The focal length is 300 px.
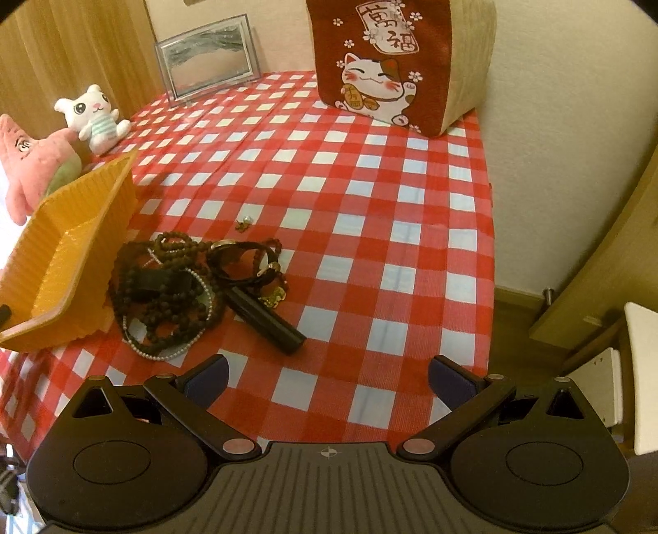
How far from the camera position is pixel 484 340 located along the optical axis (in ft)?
0.698

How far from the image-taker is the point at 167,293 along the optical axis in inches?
9.65

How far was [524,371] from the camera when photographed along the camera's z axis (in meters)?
0.891

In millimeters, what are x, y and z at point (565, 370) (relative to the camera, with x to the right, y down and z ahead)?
(857, 313, 837)

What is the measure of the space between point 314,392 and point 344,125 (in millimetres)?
374

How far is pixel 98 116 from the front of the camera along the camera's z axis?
1.457 ft

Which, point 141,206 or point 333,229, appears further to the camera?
point 141,206

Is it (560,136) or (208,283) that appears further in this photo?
(560,136)

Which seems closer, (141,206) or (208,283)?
(208,283)

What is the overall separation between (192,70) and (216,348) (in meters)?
0.638

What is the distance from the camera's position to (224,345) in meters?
0.236

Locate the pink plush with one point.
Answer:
(25,164)

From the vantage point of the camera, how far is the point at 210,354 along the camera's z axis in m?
0.233

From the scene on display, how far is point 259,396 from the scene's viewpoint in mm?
210

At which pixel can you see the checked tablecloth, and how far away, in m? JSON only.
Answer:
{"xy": [370, 214], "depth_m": 0.303}

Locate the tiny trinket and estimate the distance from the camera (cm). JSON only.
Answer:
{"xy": [244, 223], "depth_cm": 31.7}

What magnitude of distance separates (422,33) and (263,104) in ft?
1.099

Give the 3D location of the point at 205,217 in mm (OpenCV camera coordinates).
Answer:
(-142, -77, 332)

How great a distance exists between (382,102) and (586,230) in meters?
0.725

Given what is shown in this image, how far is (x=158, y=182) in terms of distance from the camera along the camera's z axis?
0.392 m
